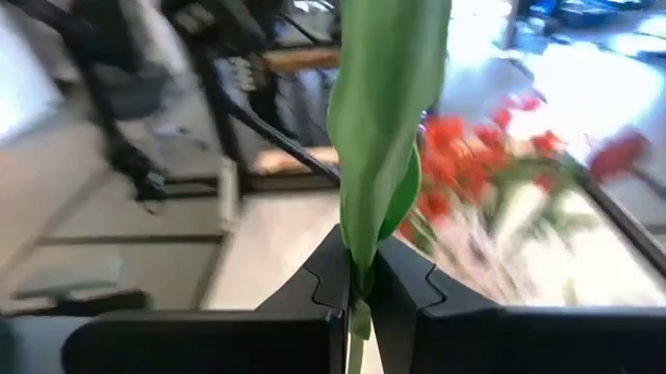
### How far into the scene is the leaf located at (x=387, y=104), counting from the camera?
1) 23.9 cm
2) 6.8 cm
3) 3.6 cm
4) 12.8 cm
2

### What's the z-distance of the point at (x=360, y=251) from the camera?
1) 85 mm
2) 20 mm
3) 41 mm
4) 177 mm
1

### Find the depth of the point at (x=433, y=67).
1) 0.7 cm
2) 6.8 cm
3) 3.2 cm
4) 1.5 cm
2

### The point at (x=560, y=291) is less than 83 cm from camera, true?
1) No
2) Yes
2

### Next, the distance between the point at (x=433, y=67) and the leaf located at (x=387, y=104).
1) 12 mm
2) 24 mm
1

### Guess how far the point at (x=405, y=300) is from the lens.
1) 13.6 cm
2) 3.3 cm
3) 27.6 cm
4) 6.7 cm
4

